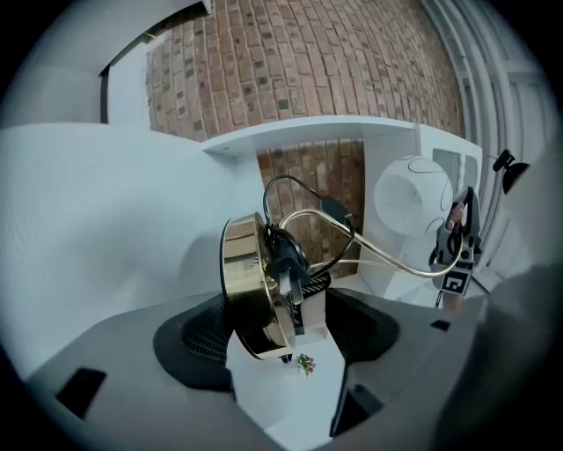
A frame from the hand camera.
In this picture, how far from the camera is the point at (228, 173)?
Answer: 35.3 centimetres
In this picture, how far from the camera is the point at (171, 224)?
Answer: 13.5 centimetres
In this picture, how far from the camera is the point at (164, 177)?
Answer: 12.7 centimetres
